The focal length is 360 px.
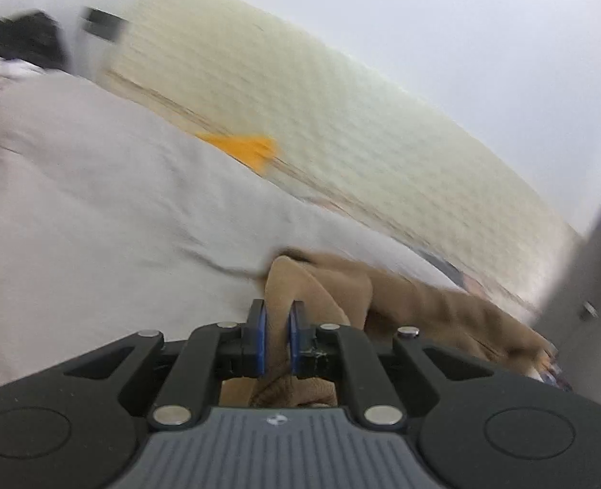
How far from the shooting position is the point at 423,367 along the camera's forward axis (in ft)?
0.27

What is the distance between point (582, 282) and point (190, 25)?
5.782ft

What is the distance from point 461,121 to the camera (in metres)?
1.04

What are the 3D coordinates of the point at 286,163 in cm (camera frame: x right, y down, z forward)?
(-3.8, -22.1, 98.1)

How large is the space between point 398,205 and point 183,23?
81.8 centimetres

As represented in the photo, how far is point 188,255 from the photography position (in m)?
0.61

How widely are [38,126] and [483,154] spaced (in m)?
1.19

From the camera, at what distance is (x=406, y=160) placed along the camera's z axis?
39.52 inches

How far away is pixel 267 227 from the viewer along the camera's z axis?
0.71 meters

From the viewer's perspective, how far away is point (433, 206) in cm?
104.8

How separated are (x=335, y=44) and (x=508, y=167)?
676 mm

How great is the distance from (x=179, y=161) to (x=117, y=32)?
1.784 feet

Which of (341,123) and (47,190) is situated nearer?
(47,190)

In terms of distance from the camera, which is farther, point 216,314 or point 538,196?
point 538,196

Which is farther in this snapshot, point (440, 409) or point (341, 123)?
point (341, 123)

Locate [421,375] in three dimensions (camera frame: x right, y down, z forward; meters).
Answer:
(0.029, 0.031, 0.078)

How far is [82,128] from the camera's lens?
0.61 meters

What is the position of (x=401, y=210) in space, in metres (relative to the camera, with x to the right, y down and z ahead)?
(0.299, -0.098, 1.046)

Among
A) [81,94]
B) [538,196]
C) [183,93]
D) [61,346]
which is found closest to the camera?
[61,346]

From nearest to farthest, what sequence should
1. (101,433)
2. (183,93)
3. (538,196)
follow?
(101,433) < (183,93) < (538,196)

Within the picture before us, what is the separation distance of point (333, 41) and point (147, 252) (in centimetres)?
80.2

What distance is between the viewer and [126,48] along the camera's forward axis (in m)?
0.85

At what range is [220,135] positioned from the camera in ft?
3.08
